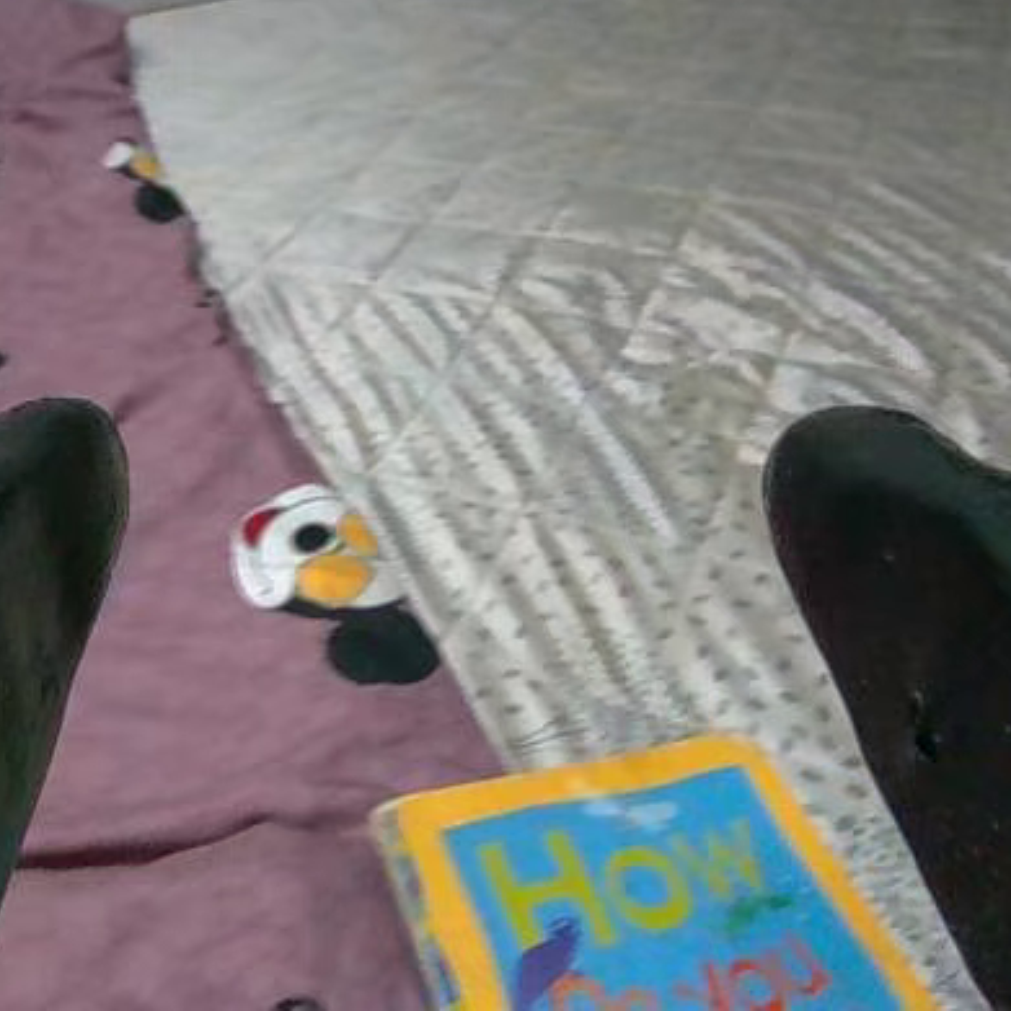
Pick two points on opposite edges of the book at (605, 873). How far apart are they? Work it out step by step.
Physical span ≈ 17.0 cm
Edge pixels: (389, 873), (844, 873)
Span in pixels = 844 − 389 = 455 px
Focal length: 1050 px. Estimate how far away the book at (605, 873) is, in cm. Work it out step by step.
Depth = focal length × physical span ÷ span in pixels = 1050 × 17.0 ÷ 455 = 39.2 cm
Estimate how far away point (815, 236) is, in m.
0.748
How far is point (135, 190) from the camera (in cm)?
81.8
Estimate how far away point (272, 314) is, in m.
0.726
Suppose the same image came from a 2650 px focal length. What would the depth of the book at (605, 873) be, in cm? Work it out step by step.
Depth = focal length × physical span ÷ span in pixels = 2650 × 17.0 ÷ 455 = 99.0 cm
